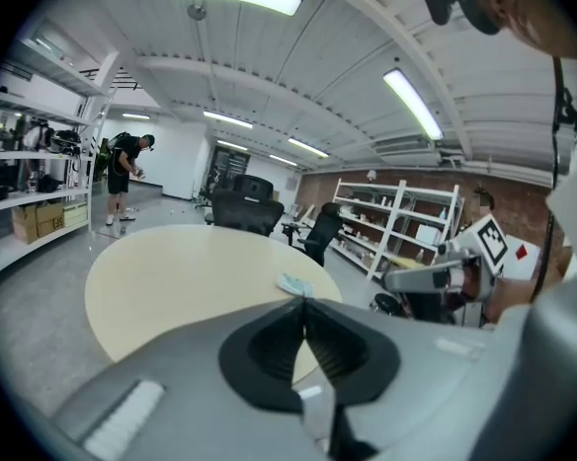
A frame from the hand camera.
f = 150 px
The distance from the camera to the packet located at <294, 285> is 50 cm.
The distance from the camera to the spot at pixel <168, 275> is 39 cm.
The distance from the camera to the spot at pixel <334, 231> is 149 cm.
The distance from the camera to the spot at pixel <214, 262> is 56 cm.
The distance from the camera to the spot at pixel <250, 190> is 92 cm.
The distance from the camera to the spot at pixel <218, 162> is 494 cm.
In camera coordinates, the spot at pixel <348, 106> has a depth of 195 cm.
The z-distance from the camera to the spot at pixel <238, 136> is 474 cm.
